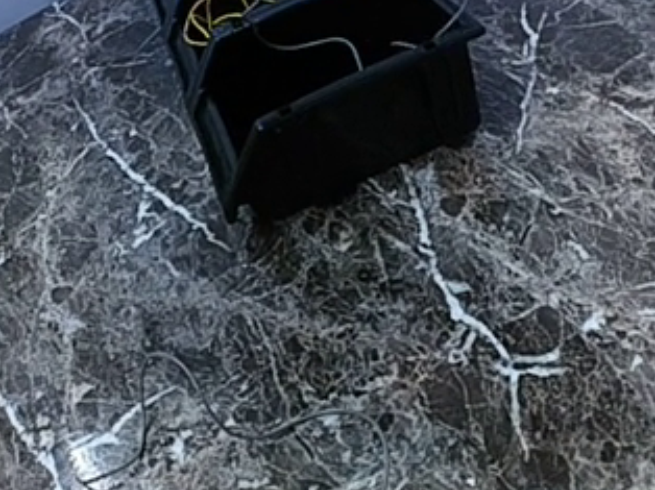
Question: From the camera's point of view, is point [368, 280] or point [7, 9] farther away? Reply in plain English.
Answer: Point [7, 9], I'd say.

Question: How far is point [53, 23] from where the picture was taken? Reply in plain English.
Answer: Somewhere near 75.1 cm.

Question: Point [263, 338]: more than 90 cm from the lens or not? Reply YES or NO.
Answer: NO

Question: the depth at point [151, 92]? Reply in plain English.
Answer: I'd estimate 58.3 cm.

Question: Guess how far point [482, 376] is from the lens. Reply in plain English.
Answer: 33.6 cm, roughly.

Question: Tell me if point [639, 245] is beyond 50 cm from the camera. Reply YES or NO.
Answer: NO

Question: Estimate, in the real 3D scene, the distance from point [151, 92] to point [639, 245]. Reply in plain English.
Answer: ~40.9 cm

